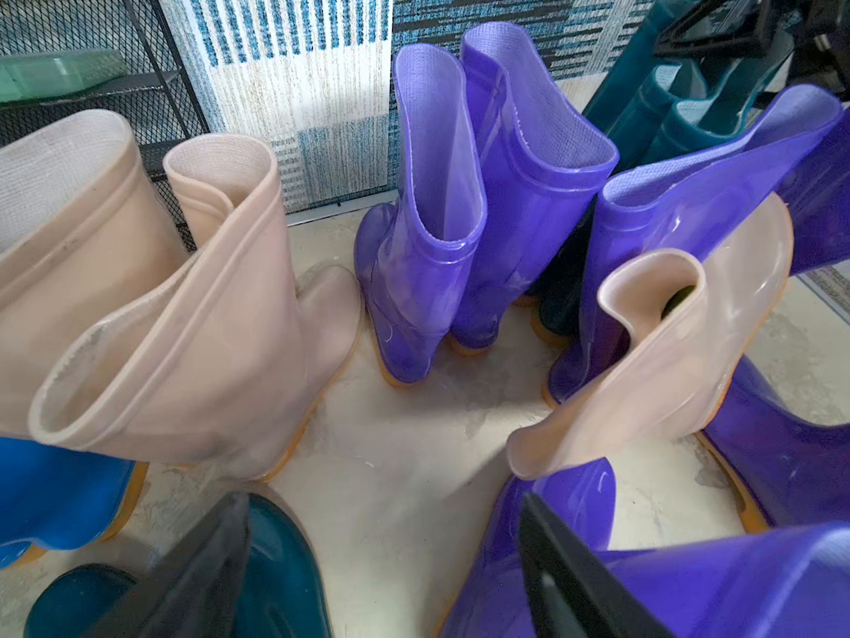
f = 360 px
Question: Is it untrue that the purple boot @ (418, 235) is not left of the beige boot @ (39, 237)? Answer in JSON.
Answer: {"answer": "no"}

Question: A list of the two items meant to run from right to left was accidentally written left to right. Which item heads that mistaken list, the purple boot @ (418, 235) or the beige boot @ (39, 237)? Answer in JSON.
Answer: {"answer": "the beige boot"}

